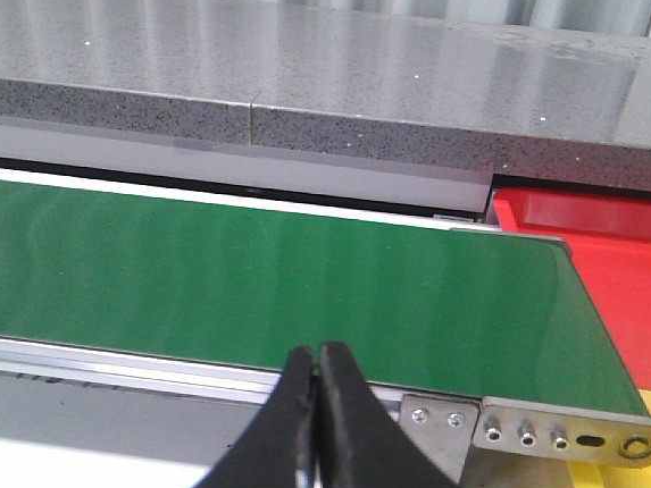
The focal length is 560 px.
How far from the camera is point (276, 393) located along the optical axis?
0.09 metres

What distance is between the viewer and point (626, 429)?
0.24 metres

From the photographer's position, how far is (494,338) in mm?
284

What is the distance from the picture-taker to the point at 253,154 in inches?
20.86

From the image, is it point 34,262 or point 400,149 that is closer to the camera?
point 34,262

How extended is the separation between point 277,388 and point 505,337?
0.22 metres

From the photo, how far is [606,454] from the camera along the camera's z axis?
24.7cm

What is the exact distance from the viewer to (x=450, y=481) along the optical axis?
0.07 metres

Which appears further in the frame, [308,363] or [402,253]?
[402,253]

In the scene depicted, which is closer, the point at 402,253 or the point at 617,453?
the point at 617,453

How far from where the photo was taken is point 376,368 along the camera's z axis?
0.853 ft

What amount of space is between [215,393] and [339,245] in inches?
4.99

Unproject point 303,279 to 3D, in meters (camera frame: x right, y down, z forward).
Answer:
(-0.012, 0.020, 0.317)

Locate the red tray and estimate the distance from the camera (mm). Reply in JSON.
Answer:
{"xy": [616, 261], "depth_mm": 488}

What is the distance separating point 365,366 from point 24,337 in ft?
0.52

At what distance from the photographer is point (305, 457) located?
7.6 cm

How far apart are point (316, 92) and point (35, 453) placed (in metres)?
0.38

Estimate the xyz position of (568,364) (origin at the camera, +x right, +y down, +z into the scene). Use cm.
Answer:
(11.6, 5.8, 27.1)
